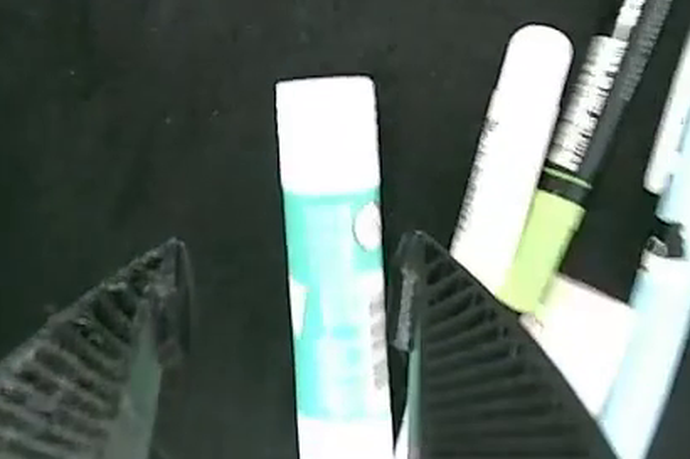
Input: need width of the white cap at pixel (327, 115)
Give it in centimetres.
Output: 2.0 cm
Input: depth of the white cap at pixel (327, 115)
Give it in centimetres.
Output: 14.8 cm
